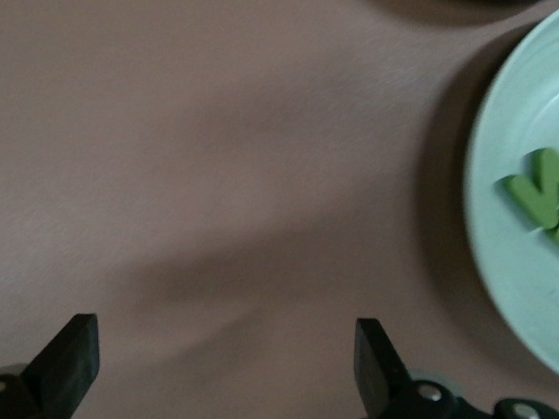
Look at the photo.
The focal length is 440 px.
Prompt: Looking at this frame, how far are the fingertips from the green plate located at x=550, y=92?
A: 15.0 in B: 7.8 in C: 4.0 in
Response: B

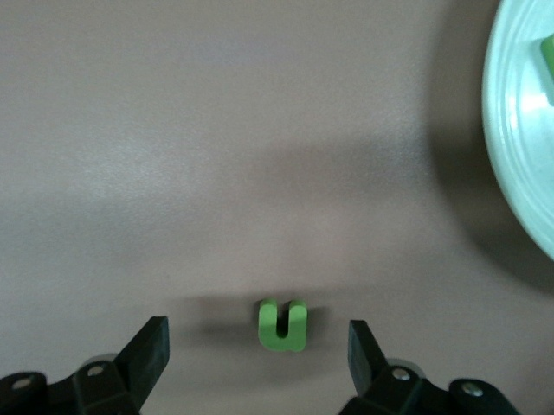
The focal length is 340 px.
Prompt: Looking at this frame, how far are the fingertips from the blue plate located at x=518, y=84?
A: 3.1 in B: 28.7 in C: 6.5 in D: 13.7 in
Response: C

